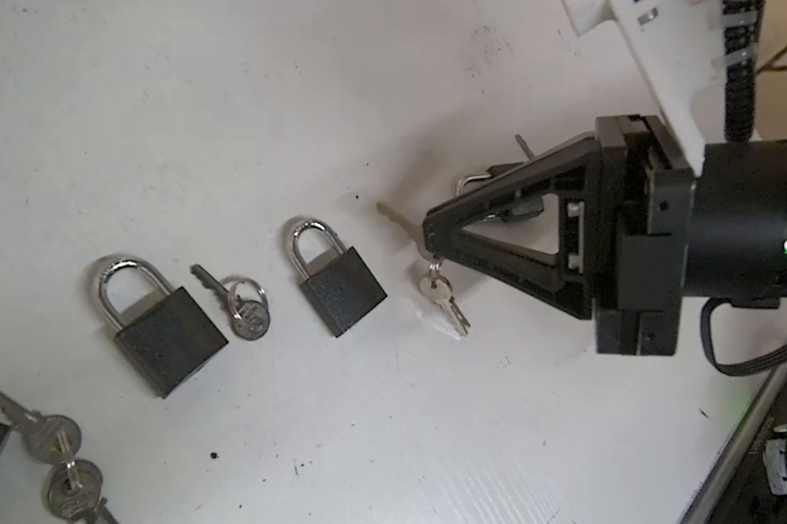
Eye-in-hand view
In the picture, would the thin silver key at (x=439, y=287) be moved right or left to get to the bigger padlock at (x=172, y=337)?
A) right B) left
B
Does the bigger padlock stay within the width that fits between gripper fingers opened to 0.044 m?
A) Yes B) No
A
